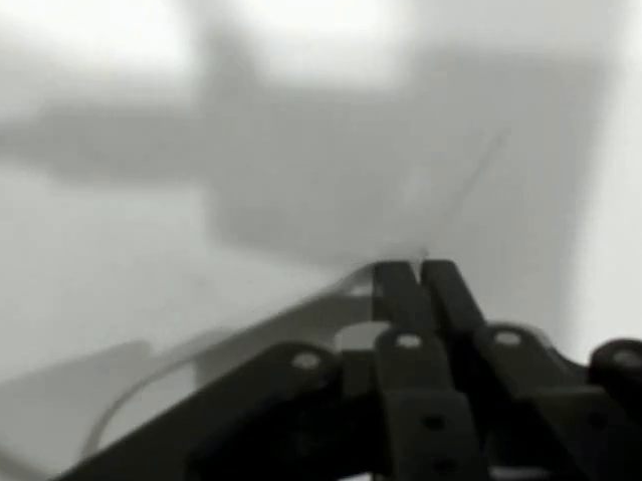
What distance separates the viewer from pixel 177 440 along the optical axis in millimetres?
100

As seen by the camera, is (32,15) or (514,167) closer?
(32,15)

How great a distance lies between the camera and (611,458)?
0.302ft

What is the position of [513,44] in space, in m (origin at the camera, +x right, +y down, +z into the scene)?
(0.044, -0.045, 0.171)

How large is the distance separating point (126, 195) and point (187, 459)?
0.079 m

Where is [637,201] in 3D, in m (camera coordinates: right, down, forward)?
(0.076, -0.009, 0.182)

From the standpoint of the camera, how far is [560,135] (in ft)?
0.576

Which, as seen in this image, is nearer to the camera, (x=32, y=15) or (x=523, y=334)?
(x=523, y=334)

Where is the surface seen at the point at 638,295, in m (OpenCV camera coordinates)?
(0.078, 0.014, 0.186)

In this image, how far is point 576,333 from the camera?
184 millimetres

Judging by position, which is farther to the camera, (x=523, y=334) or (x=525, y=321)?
(x=525, y=321)

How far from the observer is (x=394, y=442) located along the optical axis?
0.307 feet

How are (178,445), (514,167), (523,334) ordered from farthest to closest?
(514,167)
(523,334)
(178,445)

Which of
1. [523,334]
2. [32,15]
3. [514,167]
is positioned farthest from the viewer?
[514,167]

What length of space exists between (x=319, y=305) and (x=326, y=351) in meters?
0.047

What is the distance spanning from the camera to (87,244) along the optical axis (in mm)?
159

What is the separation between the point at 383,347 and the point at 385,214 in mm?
50

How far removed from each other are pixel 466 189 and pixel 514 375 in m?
0.063

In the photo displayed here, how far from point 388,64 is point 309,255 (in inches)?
1.83

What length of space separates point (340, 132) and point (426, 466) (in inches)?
3.67

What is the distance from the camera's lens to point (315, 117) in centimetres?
16.5

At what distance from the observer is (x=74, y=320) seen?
161mm

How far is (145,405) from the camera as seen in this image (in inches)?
6.55
